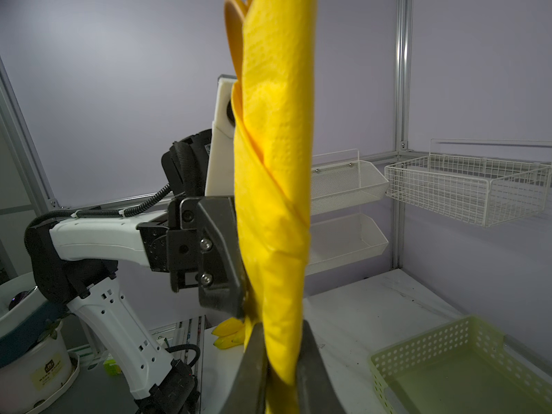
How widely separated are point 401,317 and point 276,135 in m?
0.756

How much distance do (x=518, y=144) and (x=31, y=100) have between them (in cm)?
106.9

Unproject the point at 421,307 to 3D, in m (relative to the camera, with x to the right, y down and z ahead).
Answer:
(0.422, 0.273, 0.677)

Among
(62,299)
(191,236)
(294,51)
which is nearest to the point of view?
(294,51)

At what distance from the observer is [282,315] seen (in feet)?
0.231

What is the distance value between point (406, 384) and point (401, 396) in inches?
1.12

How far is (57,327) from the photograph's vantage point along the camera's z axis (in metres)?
0.581

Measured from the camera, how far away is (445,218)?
0.680 meters

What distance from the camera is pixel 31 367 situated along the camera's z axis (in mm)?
537

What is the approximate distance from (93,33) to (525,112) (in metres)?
0.939

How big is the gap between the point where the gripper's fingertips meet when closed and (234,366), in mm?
603

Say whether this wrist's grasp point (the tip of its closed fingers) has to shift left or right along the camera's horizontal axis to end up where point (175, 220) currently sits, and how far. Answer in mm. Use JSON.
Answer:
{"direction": "left", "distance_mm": 75}

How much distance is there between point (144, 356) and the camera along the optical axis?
41.5 centimetres

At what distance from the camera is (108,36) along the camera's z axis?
0.531 m

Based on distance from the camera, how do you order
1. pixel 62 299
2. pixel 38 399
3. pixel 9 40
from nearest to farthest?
pixel 62 299
pixel 9 40
pixel 38 399

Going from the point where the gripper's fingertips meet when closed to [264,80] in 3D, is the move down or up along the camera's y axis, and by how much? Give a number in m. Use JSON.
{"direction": "up", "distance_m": 0.080}

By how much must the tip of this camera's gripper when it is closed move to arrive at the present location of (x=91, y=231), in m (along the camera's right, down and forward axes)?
(-0.261, -0.015, 0.238)

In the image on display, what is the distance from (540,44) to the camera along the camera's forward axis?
412mm

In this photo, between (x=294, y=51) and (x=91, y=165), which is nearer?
(x=294, y=51)

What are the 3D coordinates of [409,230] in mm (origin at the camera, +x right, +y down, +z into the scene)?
(476, 78, 825)

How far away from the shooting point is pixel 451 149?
0.613 m

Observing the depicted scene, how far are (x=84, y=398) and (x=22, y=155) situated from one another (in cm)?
55.4

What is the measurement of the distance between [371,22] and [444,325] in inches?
30.21

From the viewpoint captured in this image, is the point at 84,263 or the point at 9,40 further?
the point at 9,40

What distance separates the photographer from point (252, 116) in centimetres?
6.8

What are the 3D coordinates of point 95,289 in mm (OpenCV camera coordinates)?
(-294, 125, 385)
